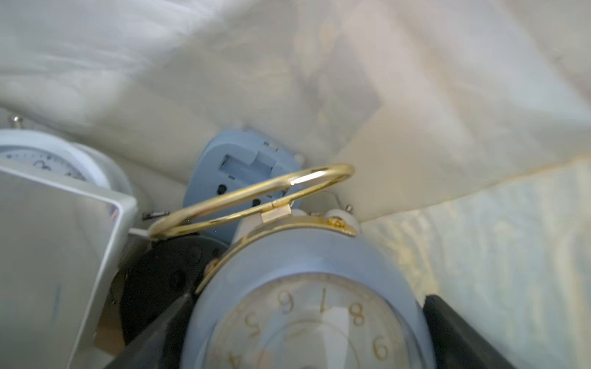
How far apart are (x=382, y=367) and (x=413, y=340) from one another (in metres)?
0.012

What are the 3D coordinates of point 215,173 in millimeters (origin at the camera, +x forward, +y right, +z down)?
(185, -58, -8)

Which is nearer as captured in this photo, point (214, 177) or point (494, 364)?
point (494, 364)

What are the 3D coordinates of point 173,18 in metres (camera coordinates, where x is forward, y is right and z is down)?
(0.125, -0.061, -0.079)

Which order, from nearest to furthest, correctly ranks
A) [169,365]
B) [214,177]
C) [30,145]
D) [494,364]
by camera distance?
[494,364] → [169,365] → [30,145] → [214,177]

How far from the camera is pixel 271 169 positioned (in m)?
0.196

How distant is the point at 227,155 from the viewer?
18.8cm

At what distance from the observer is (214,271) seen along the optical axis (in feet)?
0.284

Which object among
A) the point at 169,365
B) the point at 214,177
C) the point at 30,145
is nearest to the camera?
the point at 169,365

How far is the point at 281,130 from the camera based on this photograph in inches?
7.74

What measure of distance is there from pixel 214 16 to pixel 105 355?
0.196m

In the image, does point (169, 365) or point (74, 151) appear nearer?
point (169, 365)

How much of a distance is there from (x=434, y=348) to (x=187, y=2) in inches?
6.85

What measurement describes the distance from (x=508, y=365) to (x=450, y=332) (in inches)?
0.68

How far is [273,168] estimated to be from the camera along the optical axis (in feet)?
0.637

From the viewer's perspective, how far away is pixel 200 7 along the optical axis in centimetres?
12.1

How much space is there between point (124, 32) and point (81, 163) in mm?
68

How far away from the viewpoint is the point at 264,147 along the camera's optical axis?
197 mm

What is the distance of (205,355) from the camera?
0.072m

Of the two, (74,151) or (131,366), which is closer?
(131,366)

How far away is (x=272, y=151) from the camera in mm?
199

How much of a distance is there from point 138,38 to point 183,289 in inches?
5.85

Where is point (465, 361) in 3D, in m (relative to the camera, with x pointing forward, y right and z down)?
(0.073, 0.051, 0.049)
